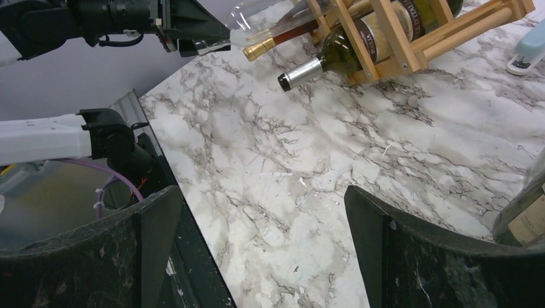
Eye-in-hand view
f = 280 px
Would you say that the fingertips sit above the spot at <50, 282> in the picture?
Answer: Yes
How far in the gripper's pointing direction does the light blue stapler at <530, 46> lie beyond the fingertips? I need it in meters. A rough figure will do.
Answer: About 0.27m
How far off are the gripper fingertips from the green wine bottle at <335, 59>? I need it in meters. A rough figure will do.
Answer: About 0.34m
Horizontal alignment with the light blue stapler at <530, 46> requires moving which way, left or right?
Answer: Right
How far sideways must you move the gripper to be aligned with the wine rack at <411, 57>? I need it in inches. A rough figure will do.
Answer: Right: 6in
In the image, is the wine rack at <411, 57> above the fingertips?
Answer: Yes
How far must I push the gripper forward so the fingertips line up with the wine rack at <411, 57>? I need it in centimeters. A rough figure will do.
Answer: About 17cm
